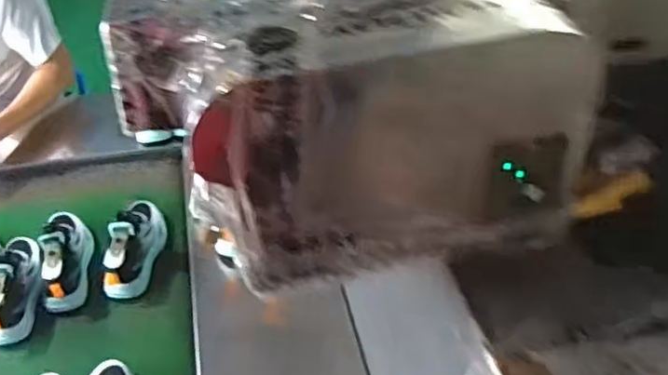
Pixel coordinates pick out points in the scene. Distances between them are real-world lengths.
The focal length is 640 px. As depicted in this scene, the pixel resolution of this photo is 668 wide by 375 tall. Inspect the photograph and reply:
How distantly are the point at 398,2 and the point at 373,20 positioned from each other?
0.025 metres

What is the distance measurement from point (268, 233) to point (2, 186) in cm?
98.7

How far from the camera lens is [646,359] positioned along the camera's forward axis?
0.529 m

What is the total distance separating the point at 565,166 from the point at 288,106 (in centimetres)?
21.6

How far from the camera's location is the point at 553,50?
42.9 centimetres

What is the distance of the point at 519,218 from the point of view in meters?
0.521

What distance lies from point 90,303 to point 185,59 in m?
0.736

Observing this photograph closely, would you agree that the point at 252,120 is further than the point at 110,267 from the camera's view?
No

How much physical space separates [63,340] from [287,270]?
668 mm

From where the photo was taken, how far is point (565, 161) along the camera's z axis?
494 mm

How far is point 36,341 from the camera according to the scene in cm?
101.5

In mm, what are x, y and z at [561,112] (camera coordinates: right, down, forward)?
(152, -52, 461)

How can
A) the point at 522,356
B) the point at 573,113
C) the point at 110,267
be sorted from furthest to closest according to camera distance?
the point at 110,267, the point at 522,356, the point at 573,113

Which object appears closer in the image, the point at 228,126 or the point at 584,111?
the point at 228,126

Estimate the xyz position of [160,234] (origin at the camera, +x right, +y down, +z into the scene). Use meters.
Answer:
(-0.316, 0.085, 1.151)

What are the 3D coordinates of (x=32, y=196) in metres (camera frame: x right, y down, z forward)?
(-0.628, 0.022, 1.276)

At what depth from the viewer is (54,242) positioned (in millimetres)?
1027

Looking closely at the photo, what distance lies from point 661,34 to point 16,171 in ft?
3.707

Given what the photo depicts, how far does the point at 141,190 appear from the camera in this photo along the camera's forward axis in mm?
1383

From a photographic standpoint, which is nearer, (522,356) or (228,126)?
(228,126)

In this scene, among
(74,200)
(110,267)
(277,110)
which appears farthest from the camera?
(74,200)

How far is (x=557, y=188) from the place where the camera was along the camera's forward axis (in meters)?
0.506

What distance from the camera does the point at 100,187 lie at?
1.344 metres
